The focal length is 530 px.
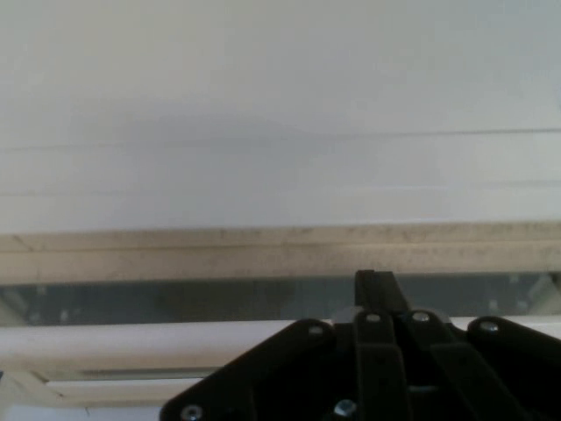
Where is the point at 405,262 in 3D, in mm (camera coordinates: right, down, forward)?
(65, 28, 277)

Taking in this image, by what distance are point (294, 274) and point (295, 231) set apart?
0.124 feet

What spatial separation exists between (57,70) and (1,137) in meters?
0.052

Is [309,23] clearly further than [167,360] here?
Yes

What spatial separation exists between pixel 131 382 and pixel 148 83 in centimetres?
27.4

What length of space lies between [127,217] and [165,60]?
107 mm

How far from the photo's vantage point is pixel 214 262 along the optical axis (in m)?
0.275

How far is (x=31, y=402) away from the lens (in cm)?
51.8

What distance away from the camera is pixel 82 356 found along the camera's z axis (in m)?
0.241

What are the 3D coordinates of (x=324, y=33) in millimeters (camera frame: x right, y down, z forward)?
(26, -105, 318)

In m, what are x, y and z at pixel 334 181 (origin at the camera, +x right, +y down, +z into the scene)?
(0.027, -0.014, 0.265)

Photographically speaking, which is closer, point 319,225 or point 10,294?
point 319,225

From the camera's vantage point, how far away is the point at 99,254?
0.880 feet

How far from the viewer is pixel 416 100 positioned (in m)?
0.292

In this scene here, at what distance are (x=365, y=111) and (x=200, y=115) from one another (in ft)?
0.296

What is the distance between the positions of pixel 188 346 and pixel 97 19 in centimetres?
21.1

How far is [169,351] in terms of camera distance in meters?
0.240

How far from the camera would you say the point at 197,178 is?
26.8 centimetres

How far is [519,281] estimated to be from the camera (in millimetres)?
296

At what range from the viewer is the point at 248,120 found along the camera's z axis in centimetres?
28.9
